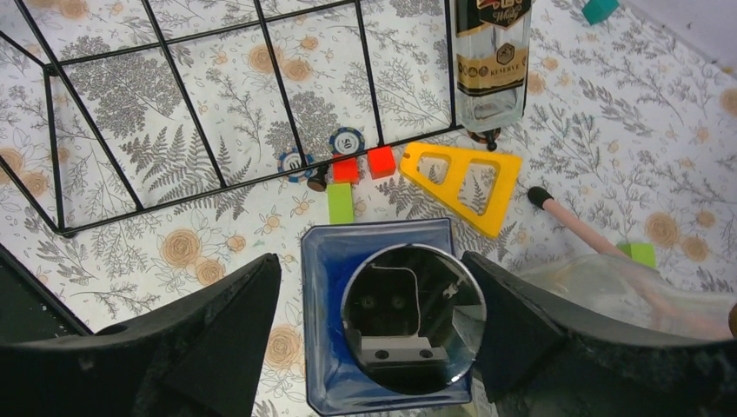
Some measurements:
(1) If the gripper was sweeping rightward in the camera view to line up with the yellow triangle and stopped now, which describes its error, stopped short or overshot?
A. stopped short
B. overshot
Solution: A. stopped short
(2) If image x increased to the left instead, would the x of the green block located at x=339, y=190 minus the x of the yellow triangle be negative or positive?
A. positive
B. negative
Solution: A. positive
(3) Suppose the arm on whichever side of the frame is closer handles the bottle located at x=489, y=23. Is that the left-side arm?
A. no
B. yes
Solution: A. no
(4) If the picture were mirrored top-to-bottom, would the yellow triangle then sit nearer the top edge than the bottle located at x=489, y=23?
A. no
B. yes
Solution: B. yes
